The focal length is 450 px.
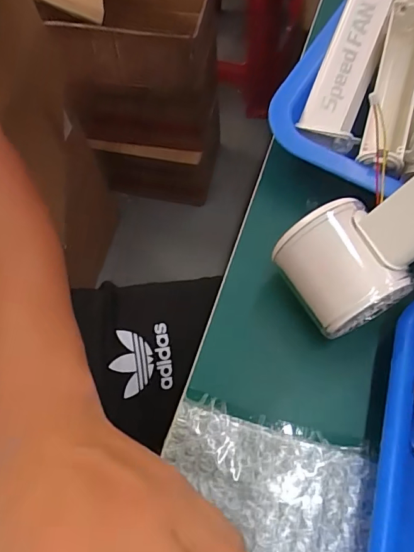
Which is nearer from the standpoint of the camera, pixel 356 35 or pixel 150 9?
pixel 356 35

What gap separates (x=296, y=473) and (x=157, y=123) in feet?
2.69

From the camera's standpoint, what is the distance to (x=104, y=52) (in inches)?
31.09

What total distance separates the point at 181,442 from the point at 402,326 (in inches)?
5.33

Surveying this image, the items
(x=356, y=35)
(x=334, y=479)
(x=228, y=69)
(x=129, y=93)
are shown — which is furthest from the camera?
(x=228, y=69)

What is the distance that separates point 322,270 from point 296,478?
112 millimetres

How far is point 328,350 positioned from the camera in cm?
26.6

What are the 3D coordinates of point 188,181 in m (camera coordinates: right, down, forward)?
(-0.042, -0.212, 1.023)

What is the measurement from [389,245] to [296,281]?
5.2 cm

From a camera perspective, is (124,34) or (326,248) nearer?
(326,248)

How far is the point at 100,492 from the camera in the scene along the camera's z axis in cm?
16.8

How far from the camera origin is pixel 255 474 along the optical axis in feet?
0.78

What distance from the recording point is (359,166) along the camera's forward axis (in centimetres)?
27.7

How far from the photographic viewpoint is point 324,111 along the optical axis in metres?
0.29

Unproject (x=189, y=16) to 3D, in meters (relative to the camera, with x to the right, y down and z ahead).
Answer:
(-0.035, -0.512, 0.912)

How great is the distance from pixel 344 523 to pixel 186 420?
0.10 metres

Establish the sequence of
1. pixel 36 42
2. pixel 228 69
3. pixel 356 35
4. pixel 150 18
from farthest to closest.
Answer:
1. pixel 228 69
2. pixel 150 18
3. pixel 36 42
4. pixel 356 35

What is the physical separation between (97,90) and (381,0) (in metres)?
0.69

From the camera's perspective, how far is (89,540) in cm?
15.8

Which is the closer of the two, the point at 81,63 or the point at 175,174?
the point at 81,63

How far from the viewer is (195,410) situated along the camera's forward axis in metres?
0.26

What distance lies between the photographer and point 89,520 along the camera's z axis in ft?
0.53

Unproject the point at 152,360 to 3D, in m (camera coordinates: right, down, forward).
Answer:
(-0.054, 0.083, 0.440)
